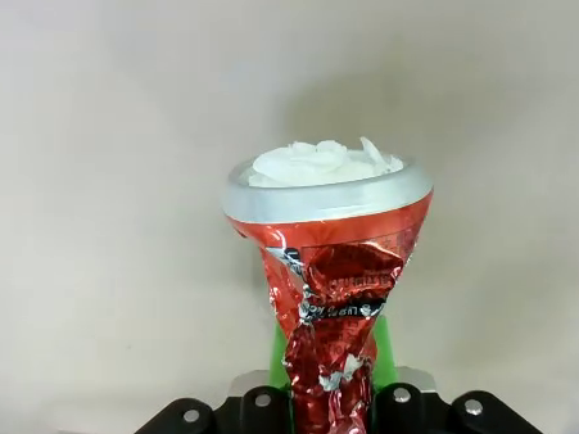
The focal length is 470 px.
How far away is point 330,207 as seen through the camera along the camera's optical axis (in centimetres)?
9.5

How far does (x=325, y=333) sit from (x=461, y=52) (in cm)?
10.4

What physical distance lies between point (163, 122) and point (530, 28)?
134 millimetres

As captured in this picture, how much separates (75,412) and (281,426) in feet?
0.707

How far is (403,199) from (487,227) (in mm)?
91

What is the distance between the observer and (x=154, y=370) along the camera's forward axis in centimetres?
22.0

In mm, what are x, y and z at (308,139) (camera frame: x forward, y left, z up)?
(162, -7, 27)

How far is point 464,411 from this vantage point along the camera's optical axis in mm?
93

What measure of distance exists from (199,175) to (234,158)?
15 millimetres

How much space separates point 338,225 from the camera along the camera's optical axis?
0.095 meters

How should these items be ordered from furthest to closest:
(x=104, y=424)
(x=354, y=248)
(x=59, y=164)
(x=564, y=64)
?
(x=104, y=424) → (x=59, y=164) → (x=564, y=64) → (x=354, y=248)

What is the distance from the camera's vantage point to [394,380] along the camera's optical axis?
0.110m

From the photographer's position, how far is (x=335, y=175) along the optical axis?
101mm

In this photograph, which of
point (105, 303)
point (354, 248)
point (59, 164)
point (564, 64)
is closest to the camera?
point (354, 248)

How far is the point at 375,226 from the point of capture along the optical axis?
96 mm

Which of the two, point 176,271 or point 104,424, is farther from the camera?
point 104,424

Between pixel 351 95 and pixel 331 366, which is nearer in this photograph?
pixel 331 366

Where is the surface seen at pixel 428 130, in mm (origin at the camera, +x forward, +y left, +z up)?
(156, -48, 31)

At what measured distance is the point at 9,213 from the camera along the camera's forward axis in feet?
0.616

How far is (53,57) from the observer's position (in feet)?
0.508

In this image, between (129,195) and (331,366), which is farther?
(129,195)

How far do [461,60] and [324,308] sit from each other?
0.099 metres

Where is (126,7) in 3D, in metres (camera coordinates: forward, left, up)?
(0.145, 0.058, 0.073)
